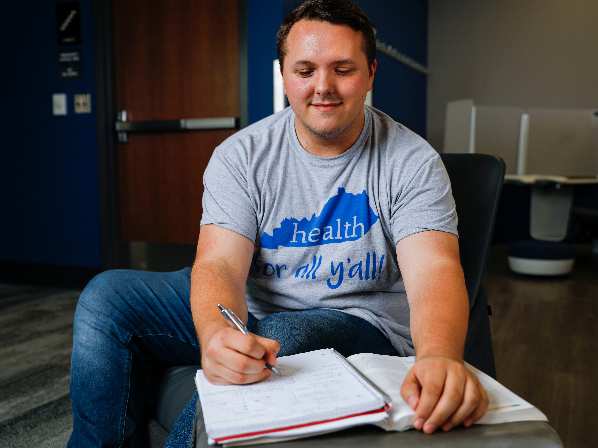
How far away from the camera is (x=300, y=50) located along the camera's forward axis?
1027mm

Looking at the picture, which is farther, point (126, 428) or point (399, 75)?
point (399, 75)

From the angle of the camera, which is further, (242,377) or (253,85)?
(253,85)

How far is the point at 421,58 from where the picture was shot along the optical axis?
19.7ft

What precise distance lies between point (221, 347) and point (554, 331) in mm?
2249

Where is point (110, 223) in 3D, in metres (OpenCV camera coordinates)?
(-1.13, 0.00, 3.34)

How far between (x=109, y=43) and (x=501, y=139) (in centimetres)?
303

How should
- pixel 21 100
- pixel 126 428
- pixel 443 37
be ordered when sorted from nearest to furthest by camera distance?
pixel 126 428 < pixel 21 100 < pixel 443 37

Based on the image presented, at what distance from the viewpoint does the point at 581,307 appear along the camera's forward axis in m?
2.93

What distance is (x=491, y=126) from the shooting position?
4.42 meters

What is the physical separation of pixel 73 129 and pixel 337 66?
8.98 ft

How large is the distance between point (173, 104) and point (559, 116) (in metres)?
3.18

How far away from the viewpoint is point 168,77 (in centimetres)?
318

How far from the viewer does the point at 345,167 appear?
3.60 feet

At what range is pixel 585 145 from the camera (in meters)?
4.57

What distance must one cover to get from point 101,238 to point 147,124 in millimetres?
746

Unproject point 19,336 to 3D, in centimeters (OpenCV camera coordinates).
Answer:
(-124, 50, 247)

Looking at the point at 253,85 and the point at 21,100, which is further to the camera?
the point at 21,100

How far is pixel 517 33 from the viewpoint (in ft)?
18.9

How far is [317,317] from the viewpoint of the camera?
96 centimetres

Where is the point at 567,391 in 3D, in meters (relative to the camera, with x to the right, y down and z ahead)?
(0.91, 0.57, 1.83)

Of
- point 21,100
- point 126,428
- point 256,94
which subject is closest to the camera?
point 126,428

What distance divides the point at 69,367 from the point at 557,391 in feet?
5.71
